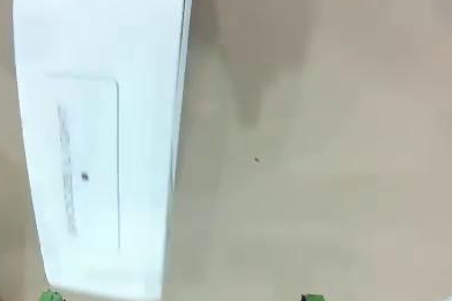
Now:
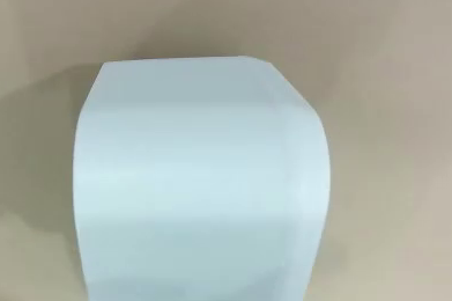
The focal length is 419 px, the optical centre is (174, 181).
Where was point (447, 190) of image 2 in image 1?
[413, 101]
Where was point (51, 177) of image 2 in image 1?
hidden
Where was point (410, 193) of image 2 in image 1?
[372, 95]
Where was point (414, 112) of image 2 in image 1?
[368, 11]
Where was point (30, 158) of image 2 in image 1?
hidden
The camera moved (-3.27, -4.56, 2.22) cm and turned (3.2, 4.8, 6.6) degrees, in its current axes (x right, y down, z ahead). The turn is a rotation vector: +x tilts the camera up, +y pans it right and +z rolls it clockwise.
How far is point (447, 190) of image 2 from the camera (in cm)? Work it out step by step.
Match in image 1: (413, 101)
Lens distortion: too large to triangulate
Depth by eye: about 17.0 cm
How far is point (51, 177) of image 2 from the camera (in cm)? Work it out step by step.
Match in image 1: hidden, so can't triangulate
Depth by eye: about 14.3 cm
